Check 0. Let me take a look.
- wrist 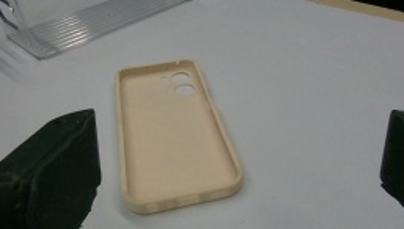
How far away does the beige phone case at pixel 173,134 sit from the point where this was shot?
It's about 27.3 cm away.
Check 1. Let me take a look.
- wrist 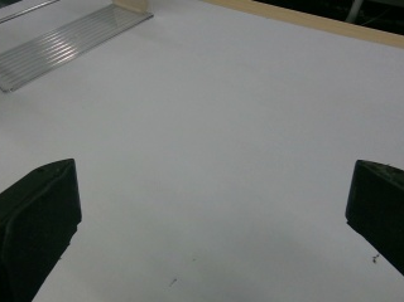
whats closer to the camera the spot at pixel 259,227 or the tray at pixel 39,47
The spot at pixel 259,227, by the look of it.
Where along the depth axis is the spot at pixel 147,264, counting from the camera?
About 18.0 cm from the camera.
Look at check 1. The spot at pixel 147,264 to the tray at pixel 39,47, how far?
approx 34.6 cm
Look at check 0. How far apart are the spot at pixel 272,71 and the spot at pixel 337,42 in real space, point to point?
It comes to 10.0 cm.
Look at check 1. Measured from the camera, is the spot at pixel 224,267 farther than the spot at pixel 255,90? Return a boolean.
false
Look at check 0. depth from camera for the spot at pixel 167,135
It's 27.1 cm away.
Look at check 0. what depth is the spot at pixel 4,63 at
37.4 cm.
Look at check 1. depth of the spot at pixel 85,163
The depth is 23.6 cm.
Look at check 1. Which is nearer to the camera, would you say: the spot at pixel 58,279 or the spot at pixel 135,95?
The spot at pixel 58,279, it seems.
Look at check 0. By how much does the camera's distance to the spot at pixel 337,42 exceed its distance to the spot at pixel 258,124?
About 10.4 cm further away.
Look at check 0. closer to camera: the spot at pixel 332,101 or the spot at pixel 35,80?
the spot at pixel 332,101
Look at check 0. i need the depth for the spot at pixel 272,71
I'd say 34.0 cm.
